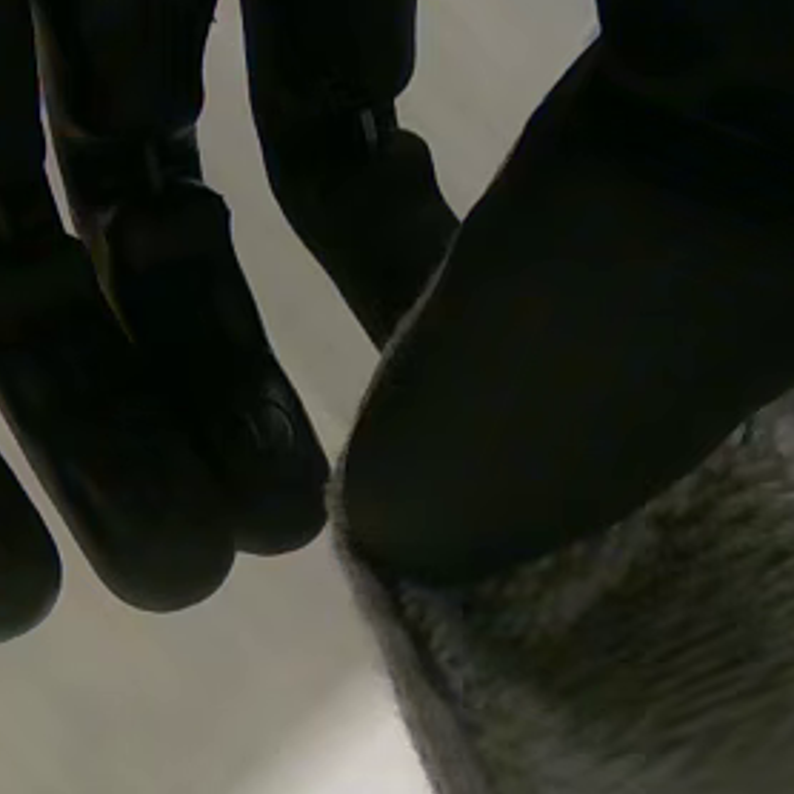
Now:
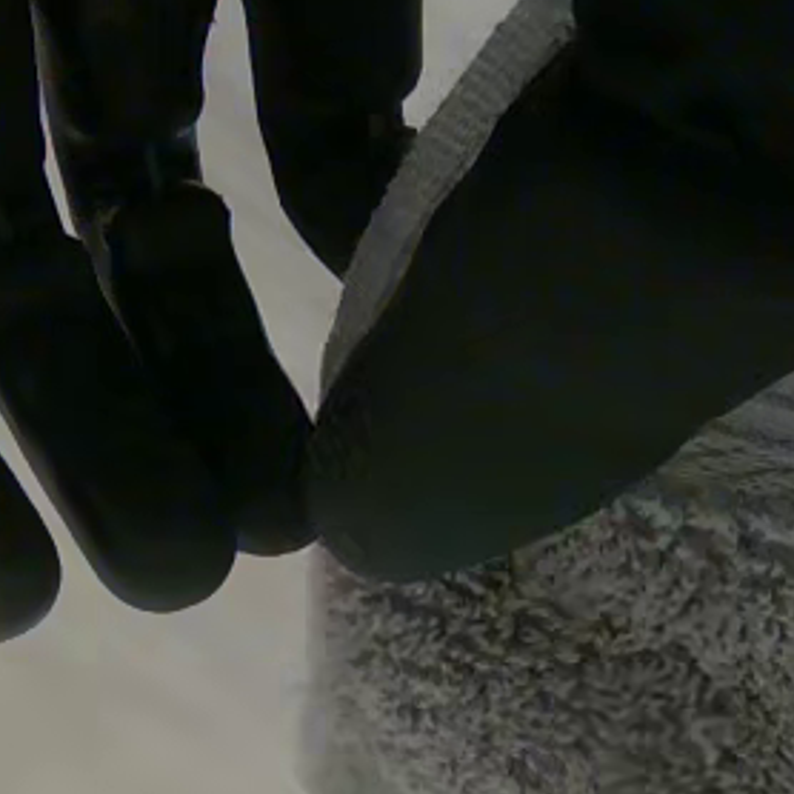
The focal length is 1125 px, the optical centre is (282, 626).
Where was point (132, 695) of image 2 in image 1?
out of view
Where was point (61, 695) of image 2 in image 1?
out of view
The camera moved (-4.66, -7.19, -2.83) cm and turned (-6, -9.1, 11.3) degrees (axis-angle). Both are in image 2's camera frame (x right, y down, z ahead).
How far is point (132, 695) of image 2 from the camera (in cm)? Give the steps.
In image 1: out of view, so can't triangulate
Depth ≈ 59.8 cm
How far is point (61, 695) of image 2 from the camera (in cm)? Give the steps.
In image 1: out of view, so can't triangulate
Depth ≈ 59.1 cm
